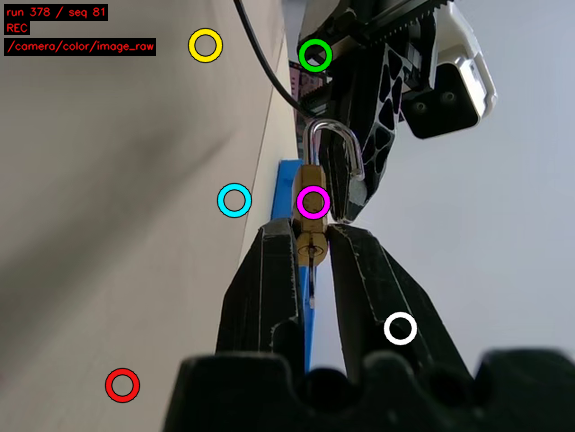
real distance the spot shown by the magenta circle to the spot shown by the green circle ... 8.8 centimeters.
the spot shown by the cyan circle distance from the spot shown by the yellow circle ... 13.9 centimeters.
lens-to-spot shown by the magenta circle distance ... 10.9 centimeters.
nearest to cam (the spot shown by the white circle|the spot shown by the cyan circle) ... The spot shown by the white circle.
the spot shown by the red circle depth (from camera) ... 16.9 centimeters.
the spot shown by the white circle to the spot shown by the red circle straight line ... 15.8 centimeters.
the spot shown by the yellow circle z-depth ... 23.9 centimeters.
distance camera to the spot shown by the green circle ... 16.2 centimeters.
